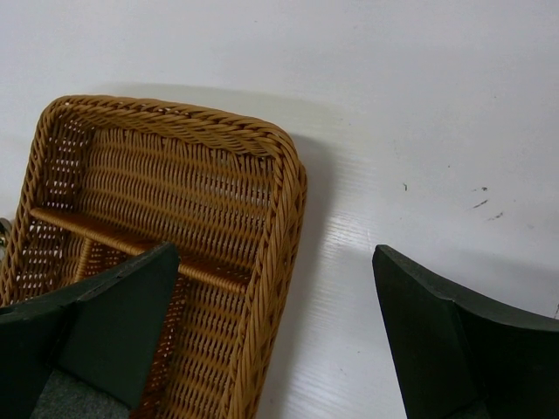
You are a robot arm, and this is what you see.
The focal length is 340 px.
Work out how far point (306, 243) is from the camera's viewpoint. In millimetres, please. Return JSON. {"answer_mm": 300}
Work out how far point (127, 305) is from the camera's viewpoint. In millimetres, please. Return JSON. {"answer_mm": 103}
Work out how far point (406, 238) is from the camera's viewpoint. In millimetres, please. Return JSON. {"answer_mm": 270}
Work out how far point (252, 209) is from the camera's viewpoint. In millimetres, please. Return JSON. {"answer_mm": 310}
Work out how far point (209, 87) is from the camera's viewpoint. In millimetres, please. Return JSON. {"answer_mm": 352}
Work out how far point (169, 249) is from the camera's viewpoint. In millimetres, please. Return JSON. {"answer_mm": 141}
